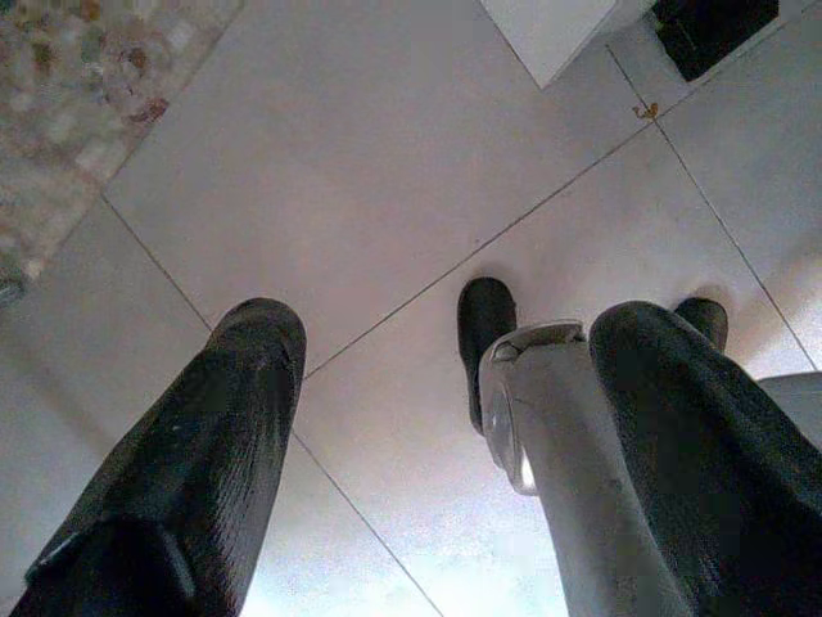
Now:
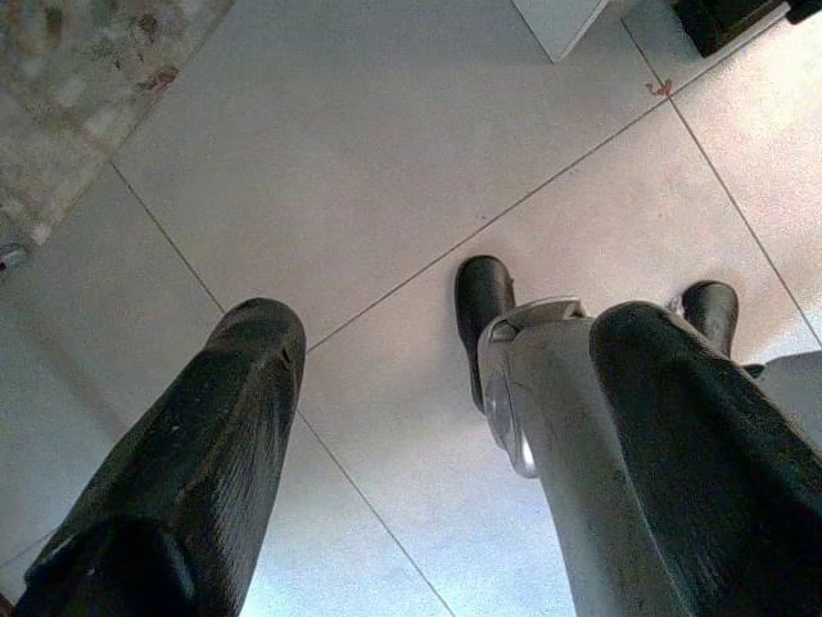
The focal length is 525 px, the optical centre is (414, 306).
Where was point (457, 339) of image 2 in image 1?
[458, 360]
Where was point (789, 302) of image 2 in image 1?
[776, 317]
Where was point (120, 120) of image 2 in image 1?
[110, 153]
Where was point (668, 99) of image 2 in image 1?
[654, 122]
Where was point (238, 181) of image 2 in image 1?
[231, 210]
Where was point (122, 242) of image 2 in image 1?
[115, 272]
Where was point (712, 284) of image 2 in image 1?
[702, 301]
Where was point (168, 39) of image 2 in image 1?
[158, 72]
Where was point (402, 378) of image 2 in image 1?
[400, 401]
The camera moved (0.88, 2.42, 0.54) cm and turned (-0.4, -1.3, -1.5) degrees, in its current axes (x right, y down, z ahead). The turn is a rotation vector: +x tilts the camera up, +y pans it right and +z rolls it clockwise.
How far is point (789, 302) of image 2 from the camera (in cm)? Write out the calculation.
Same point in image 1: (776, 317)
Lens distortion: small
With the camera's turn undone = (776, 317) rotated by (0.4, 1.3, 1.5) degrees = (793, 323)
Disparity in y = 323 - 302 = 21 px
Pixels from centre = 323 - 306 = 17 px
Depth = (focal length * move down - pixels from centre * move ahead) / disparity = (525 * 2.42 - 17 * 0.54) / 21 = (1270.5 - 9.18) / 21 = 1261.32 / 21 = 60.1 cm
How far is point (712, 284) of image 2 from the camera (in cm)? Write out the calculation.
Same point in image 1: (702, 301)
Lens distortion: small
With the camera's turn undone = (702, 301) rotated by (0.4, 1.3, 1.5) degrees = (718, 305)
Disparity in y = 305 - 284 = 21 px
Pixels from centre = 305 - 306 = -1 px
Depth = (focal length * move down - pixels from centre * move ahead) / disparity = (525 * 2.42 - (-1) * 0.54) / 21 = (1270.5 - (-0.54)) / 21 = 1271.04 / 21 = 60.5 cm
